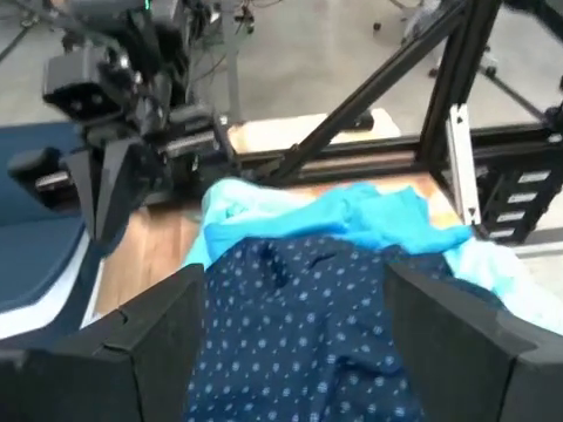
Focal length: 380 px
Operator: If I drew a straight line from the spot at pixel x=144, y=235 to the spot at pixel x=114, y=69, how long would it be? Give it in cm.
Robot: I'd say 25.9 centimeters.
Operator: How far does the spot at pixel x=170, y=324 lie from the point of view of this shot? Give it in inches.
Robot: Roughly 2.9 inches.
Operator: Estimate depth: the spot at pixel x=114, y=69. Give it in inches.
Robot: Close to 9.9 inches.
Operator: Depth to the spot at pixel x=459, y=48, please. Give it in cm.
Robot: The camera is 44.6 centimeters from the spot at pixel x=459, y=48.
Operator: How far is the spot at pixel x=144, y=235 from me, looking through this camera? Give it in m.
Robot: Close to 0.470 meters.
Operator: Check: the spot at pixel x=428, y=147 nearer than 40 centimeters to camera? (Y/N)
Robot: N.
